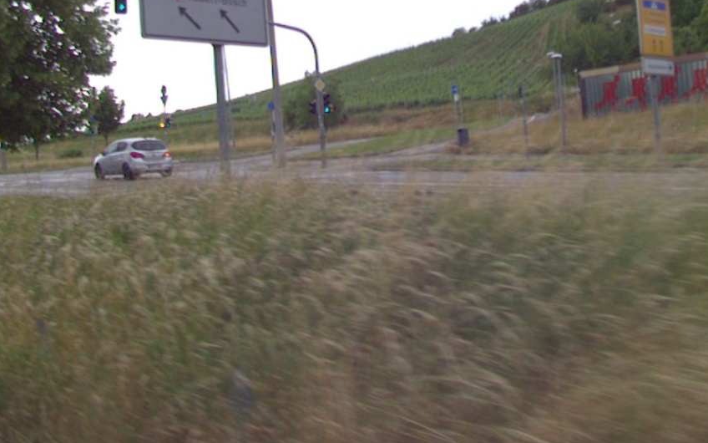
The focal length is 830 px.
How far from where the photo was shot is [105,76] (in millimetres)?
16539

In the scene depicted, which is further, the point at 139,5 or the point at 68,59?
the point at 68,59

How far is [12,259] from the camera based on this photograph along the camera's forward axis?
720 centimetres

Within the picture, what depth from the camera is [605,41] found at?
7604 centimetres

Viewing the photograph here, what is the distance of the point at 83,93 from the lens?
16.4m

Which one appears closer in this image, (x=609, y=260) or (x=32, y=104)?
(x=609, y=260)

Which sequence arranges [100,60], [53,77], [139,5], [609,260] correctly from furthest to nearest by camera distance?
[100,60] → [53,77] → [139,5] → [609,260]

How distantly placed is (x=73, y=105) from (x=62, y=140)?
713 millimetres

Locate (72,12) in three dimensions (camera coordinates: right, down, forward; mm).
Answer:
(-5436, -3947, 16026)

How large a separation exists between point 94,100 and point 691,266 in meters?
13.8

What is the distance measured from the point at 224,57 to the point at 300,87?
18.3 meters

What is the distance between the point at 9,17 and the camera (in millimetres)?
14733

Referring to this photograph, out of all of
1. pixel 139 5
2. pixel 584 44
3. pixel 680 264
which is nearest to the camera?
pixel 680 264

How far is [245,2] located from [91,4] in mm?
5383

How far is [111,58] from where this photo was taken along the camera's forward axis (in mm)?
16612

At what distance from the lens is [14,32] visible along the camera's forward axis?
1482cm

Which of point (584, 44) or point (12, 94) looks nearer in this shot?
point (12, 94)

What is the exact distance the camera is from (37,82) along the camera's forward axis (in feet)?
49.9

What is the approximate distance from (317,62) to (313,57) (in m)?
0.27

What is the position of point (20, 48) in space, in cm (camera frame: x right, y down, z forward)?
(-589, -300, 1476)

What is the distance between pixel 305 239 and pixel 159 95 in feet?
154

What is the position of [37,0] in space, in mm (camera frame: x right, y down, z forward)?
(-5806, -3964, 15239)

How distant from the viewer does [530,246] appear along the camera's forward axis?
541cm
